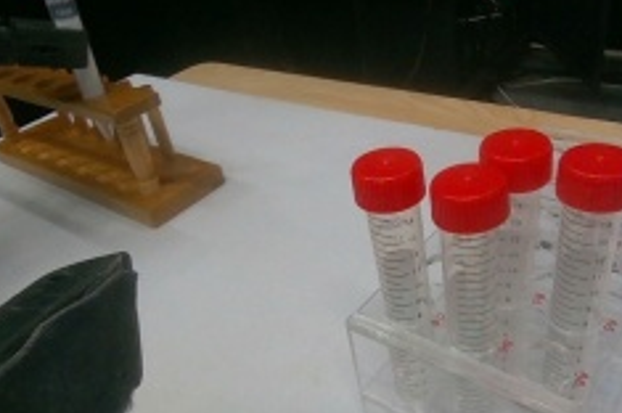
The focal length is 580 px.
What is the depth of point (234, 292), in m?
0.328
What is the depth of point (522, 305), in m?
0.190
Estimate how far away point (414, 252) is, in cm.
17.6
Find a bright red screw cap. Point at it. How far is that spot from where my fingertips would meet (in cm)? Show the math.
Where the fingertips would meet: pixel (404, 276), depth ≈ 11.2 cm
Bright red screw cap: pixel (517, 149), depth ≈ 16.3 cm
Forward = object depth − fingertip depth = 16.3 − 11.2 = 5.1 cm
Right of the fingertips ≈ 3.6 cm
Down from the fingertips ≈ -3.3 cm
Total distance = √(forward² + right² + down²) = √(5.1² + 3.6² + (-3.3)²) = 7.1 cm
